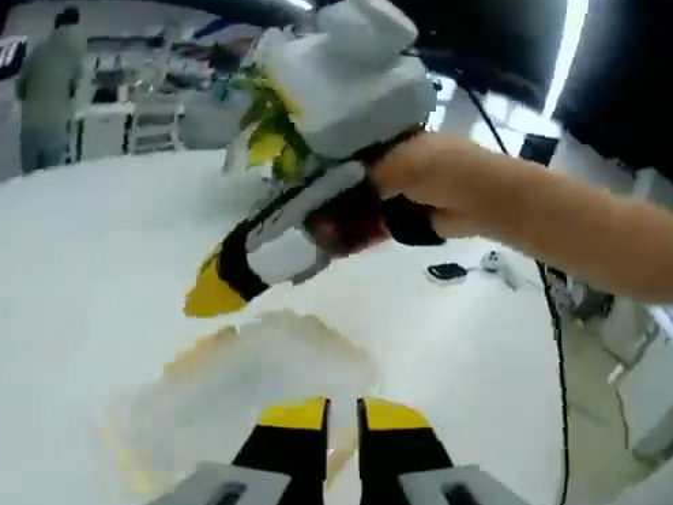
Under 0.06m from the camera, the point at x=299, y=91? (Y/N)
N.
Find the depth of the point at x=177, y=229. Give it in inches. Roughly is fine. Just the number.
17
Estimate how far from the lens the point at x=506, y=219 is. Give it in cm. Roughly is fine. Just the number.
12
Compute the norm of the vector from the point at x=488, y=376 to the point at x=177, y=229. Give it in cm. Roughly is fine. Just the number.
52
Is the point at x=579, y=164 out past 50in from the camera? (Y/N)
Y.
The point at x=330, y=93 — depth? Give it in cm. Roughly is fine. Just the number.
11
